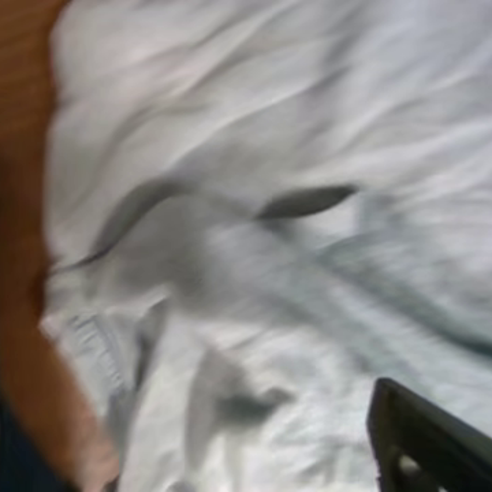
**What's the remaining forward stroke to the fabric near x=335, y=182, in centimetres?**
9.1

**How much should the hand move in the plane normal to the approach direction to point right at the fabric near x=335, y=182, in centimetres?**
right by 5.8 and up by 2.0

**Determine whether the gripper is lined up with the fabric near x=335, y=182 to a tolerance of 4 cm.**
No.

